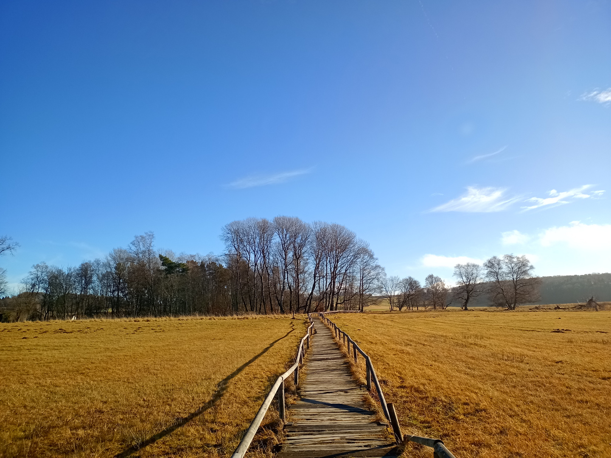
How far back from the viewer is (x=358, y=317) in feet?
174

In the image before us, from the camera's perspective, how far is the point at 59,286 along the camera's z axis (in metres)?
66.0

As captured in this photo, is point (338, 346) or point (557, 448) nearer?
point (557, 448)

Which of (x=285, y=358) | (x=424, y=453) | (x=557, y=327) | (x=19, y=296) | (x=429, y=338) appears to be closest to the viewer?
(x=424, y=453)

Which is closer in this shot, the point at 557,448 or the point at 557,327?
the point at 557,448

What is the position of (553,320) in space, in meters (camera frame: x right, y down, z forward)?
(31.49, 11.63, 41.78)

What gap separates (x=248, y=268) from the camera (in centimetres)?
6775

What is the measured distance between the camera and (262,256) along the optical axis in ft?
213

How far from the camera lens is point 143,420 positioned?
9.05 m

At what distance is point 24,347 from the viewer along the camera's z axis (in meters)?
22.5

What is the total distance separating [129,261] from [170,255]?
411 inches

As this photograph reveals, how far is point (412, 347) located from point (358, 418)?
51.4 feet

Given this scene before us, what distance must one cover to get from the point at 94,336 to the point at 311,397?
26909 millimetres

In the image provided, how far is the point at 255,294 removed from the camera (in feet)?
208

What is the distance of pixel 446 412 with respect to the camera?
9477 millimetres

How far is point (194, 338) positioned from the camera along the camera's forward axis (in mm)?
28031

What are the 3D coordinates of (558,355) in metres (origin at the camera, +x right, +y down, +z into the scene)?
(14.38, 7.18, 18.69)

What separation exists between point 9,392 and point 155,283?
2192 inches

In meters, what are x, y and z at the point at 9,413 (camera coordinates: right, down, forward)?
(-8.87, 5.53, 9.84)

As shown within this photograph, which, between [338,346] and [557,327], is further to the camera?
[557,327]

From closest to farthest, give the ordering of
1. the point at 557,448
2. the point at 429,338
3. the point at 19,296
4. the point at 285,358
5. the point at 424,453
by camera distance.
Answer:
the point at 424,453
the point at 557,448
the point at 285,358
the point at 429,338
the point at 19,296

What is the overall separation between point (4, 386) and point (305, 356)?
1270 cm

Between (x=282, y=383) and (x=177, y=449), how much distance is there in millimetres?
2623
